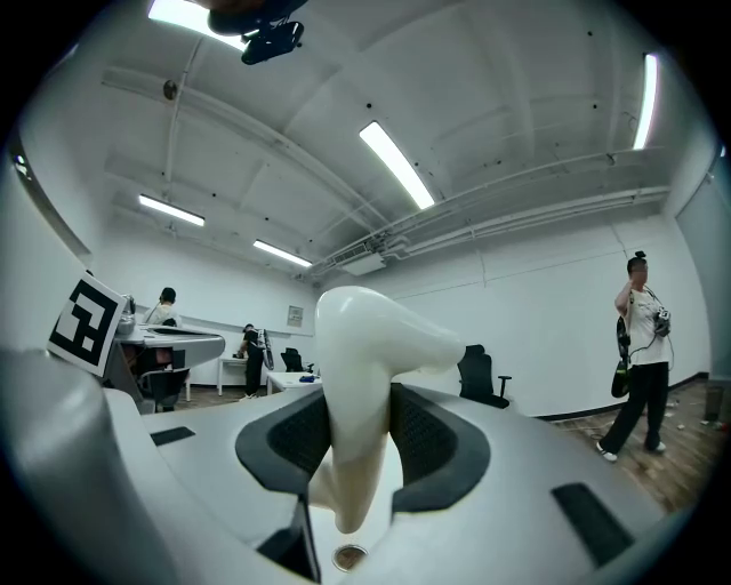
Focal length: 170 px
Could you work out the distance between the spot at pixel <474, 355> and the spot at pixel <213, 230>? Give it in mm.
I'd say 5410 millimetres.
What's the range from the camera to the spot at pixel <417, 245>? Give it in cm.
Approximately 267.5 centimetres.
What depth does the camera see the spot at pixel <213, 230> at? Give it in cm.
It's roughly 284.1 centimetres from the lens.
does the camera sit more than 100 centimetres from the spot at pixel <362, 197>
Yes.
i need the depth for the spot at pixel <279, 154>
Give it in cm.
That's 170.7 centimetres.
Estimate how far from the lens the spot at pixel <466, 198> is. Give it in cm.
The depth is 226.1 centimetres.
